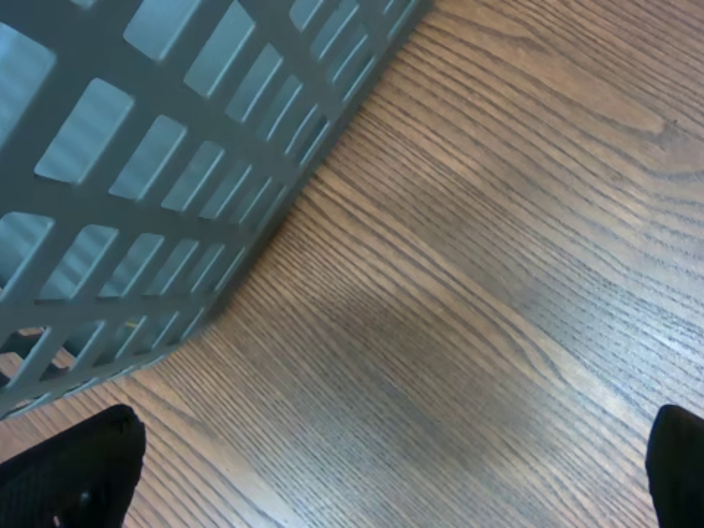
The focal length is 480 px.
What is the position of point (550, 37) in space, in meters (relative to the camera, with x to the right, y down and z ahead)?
(0.107, -0.123, 0.249)

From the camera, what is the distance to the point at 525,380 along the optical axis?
0.238 metres

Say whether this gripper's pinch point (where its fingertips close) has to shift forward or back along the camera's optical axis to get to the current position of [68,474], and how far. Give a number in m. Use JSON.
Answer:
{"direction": "back", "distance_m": 0.018}

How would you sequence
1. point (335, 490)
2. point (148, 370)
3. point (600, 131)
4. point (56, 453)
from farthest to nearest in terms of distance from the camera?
1. point (148, 370)
2. point (335, 490)
3. point (600, 131)
4. point (56, 453)

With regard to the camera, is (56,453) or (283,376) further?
(283,376)

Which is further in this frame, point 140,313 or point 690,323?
point 690,323

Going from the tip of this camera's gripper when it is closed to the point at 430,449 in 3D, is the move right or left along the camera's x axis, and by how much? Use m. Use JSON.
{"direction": "right", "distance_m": 0.035}

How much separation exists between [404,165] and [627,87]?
12.3 centimetres

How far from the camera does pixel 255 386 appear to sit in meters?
0.278

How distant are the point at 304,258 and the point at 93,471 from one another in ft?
0.652

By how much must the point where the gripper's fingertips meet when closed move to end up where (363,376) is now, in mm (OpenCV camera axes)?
(0, 28, 167)

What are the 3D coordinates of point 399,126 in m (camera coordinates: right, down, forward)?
(0.027, -0.078, 0.268)

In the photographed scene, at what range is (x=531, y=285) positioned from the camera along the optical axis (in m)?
0.241

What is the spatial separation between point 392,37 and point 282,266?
5.36 inches

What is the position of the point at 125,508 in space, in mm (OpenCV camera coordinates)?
(-43, 46, 93)

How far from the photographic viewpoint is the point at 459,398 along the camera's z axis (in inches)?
9.68

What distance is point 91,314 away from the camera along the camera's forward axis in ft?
0.539

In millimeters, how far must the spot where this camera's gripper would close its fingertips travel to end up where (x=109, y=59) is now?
99

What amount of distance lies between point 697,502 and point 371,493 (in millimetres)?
207

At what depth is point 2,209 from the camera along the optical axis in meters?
0.111

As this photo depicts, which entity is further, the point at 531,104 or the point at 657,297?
the point at 531,104

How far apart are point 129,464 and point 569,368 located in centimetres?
20.6

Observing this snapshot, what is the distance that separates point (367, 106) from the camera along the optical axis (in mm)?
275

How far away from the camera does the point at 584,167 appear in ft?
0.782

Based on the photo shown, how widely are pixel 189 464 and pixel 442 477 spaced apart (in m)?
0.148

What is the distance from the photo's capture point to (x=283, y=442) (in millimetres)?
271

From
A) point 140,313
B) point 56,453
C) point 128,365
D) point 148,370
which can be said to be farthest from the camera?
point 148,370
